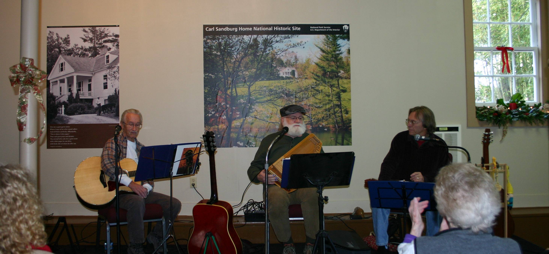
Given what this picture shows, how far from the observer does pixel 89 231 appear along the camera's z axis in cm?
366

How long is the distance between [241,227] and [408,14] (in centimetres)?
338

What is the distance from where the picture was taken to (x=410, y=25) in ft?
13.8

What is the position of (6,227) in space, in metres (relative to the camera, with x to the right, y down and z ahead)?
(-0.79, 0.30, 0.96)

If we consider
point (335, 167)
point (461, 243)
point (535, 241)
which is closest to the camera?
point (461, 243)

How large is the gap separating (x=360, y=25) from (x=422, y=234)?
2.59m

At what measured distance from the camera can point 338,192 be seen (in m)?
4.11

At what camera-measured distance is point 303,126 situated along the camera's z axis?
3502 millimetres

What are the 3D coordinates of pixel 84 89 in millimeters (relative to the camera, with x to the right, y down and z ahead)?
(-2353, -464, 4027)

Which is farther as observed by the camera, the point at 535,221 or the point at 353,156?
the point at 535,221

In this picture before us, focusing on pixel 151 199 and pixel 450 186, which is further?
pixel 151 199

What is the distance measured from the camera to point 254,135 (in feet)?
13.3

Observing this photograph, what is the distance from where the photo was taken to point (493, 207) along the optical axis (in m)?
1.26

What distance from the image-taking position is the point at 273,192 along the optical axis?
3152 millimetres

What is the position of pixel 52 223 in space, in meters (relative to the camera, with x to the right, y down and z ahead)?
(-2.48, 1.08, 3.63)

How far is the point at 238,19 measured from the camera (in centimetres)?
410

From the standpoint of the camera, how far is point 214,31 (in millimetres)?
4070

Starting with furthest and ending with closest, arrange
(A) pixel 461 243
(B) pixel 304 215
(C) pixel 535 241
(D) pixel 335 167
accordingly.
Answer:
(C) pixel 535 241, (B) pixel 304 215, (D) pixel 335 167, (A) pixel 461 243

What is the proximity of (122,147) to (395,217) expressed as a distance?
3050mm

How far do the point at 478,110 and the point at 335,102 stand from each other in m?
1.88

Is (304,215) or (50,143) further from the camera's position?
(50,143)

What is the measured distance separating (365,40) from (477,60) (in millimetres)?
1621

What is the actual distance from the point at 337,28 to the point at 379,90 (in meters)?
0.96
